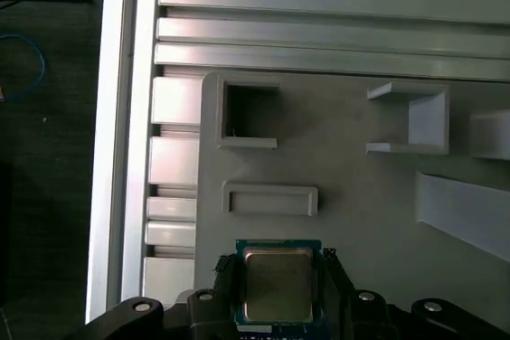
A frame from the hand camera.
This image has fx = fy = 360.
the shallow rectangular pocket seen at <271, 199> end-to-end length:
0.058 m
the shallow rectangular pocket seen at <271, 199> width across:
0.019 m
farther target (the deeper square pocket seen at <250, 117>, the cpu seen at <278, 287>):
The deeper square pocket
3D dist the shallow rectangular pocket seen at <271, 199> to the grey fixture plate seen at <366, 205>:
0.063 m
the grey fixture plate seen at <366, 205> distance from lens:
0.229 m
